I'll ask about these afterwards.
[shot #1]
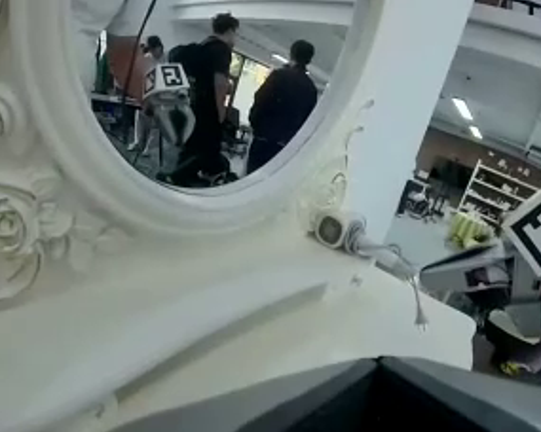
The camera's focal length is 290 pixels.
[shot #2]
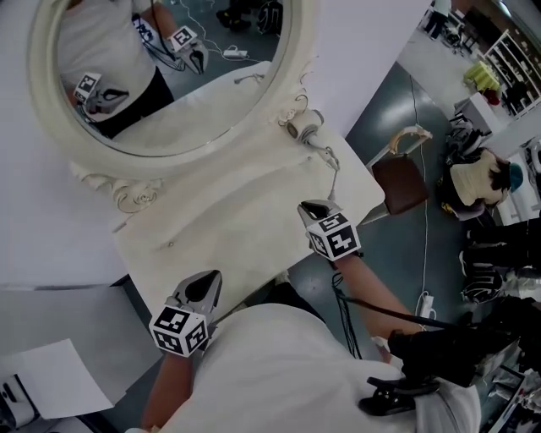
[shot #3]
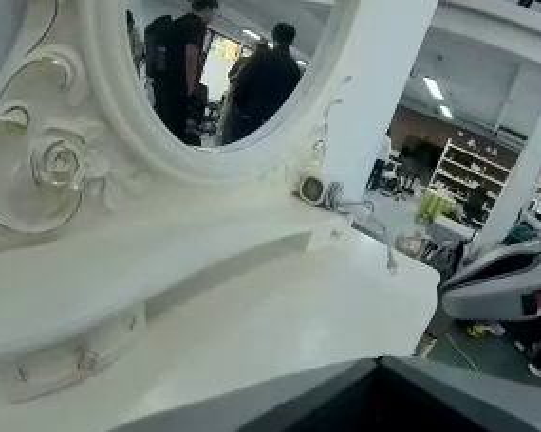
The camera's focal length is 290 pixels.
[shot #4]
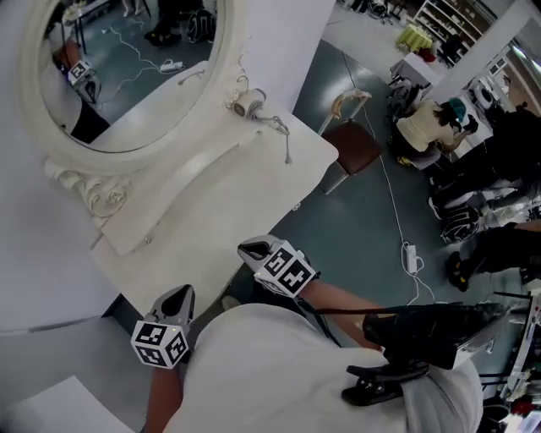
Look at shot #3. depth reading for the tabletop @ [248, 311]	45 centimeters
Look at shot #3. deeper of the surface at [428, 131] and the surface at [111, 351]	the surface at [428, 131]
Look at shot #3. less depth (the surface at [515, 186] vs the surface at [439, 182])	the surface at [515, 186]
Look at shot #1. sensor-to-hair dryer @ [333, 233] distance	59 centimeters
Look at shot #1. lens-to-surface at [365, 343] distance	47 centimeters
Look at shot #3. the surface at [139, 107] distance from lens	34 centimeters
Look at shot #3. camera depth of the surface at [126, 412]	26 centimeters
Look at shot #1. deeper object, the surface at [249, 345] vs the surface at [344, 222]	the surface at [344, 222]
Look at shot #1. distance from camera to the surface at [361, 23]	47 centimeters
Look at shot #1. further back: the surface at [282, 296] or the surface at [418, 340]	the surface at [418, 340]
